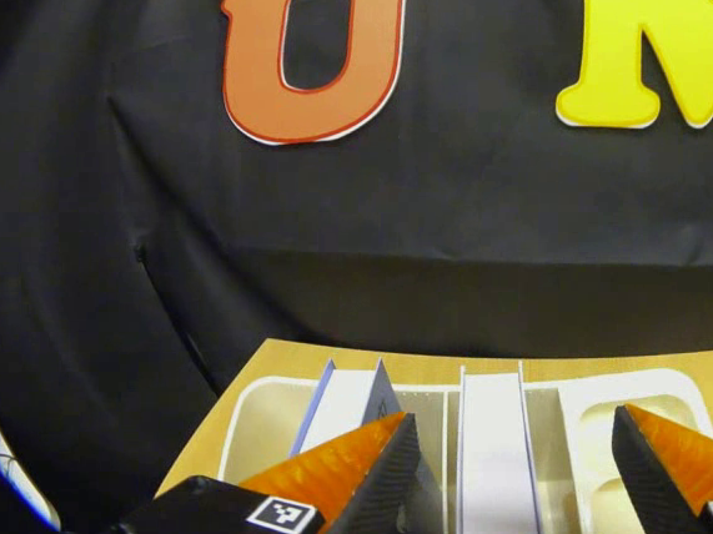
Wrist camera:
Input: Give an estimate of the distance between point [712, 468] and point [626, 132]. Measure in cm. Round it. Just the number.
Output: 36
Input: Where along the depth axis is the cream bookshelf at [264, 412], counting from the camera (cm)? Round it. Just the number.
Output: 29
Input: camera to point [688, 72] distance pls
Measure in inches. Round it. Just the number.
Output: 9
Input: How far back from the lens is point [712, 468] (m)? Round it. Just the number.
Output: 0.06
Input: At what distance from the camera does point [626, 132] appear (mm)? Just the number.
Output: 298
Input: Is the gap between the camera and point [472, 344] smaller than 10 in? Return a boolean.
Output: false
